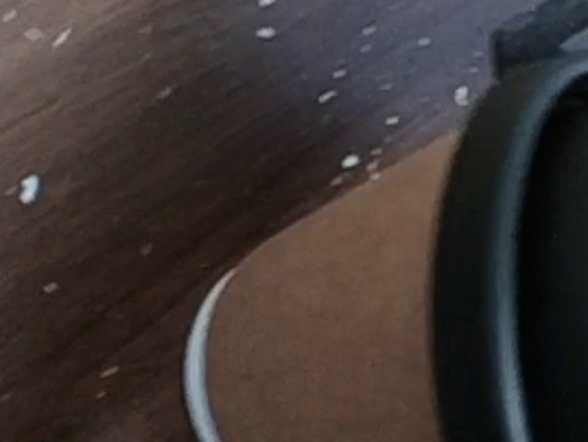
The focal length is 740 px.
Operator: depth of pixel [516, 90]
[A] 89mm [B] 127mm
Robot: A
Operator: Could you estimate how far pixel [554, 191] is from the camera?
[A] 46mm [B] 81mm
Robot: B
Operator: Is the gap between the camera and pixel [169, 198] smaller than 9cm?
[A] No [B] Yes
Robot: A
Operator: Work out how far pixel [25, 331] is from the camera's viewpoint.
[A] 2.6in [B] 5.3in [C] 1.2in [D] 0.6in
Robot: B
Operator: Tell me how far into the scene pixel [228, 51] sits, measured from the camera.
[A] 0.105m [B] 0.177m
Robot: B
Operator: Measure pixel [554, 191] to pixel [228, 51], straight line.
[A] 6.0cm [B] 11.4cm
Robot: B
